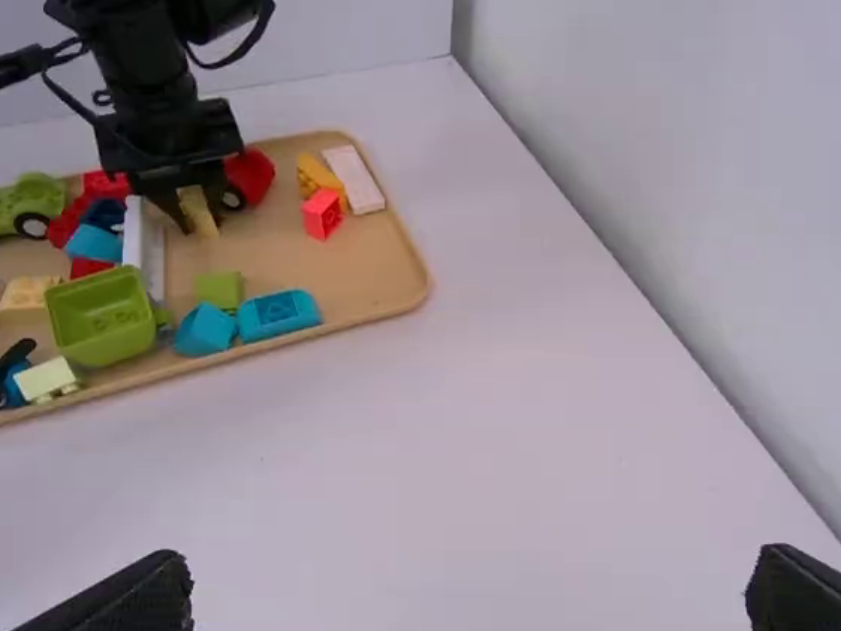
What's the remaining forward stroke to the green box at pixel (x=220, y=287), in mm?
376 millimetres.
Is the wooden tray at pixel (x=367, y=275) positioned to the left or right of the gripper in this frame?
Left.
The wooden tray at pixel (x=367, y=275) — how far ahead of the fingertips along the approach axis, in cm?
42.9 centimetres.
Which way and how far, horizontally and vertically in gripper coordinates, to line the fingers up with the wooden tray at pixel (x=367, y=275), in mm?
Left by 93 millimetres, down by 82 millimetres.
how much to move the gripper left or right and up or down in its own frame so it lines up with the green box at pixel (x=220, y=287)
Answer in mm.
Left by 202 millimetres, down by 75 millimetres.
